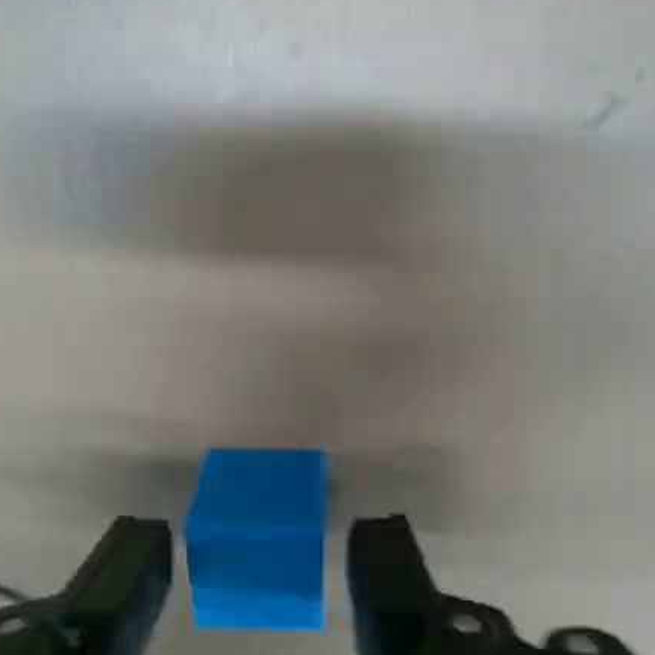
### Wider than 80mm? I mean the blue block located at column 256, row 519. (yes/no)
No.

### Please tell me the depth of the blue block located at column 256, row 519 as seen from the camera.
14.6cm.

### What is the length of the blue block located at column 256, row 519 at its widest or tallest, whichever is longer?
4.8cm.

